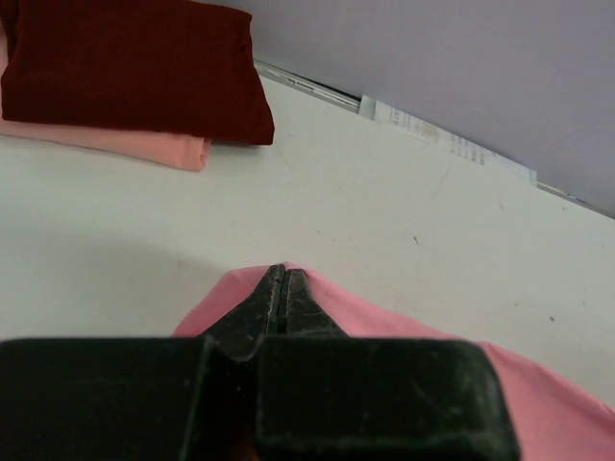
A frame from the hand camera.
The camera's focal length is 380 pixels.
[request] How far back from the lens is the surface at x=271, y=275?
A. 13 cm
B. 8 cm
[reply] A. 13 cm
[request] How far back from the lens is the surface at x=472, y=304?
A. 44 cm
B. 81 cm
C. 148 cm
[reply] A. 44 cm
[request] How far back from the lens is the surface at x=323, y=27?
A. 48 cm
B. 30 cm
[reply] A. 48 cm
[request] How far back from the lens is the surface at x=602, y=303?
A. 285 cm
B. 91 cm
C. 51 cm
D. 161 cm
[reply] C. 51 cm
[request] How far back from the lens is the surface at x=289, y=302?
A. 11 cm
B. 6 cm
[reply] A. 11 cm
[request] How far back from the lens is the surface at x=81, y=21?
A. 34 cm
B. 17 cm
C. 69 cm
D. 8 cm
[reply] A. 34 cm
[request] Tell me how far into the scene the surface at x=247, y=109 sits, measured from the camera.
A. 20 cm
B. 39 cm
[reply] B. 39 cm
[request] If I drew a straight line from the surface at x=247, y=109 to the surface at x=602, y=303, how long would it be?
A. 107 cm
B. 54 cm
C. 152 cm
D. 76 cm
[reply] B. 54 cm
